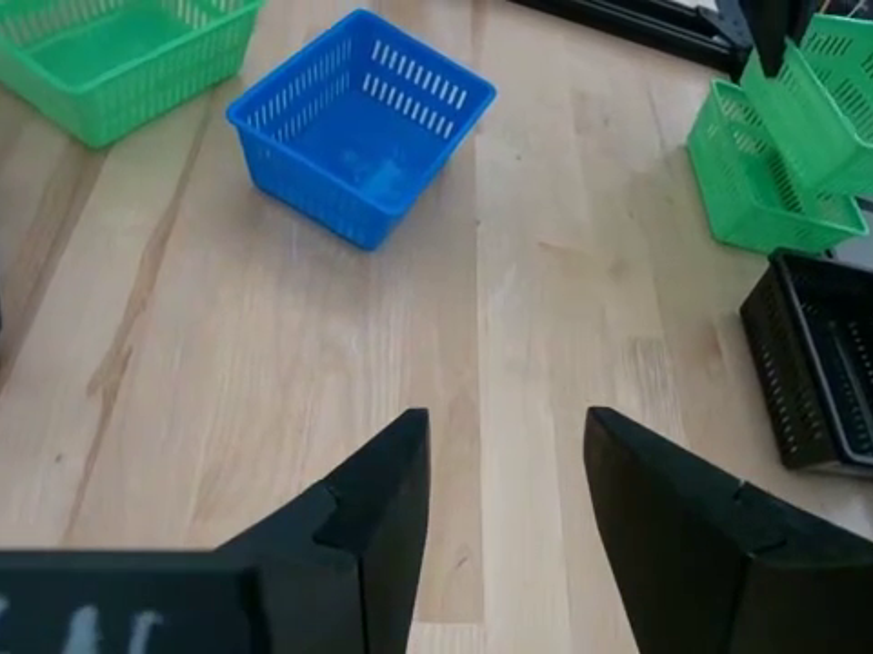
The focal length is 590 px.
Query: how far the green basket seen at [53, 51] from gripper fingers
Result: Approximately 42.1 cm
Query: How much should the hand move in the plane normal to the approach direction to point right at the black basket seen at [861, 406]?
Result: 28.6 cm to the right and 14.3 cm down
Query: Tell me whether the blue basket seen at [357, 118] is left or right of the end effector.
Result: Left
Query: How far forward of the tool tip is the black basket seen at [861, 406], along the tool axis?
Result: Approximately 28.3 cm
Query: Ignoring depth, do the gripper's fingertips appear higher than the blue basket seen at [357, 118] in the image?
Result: No
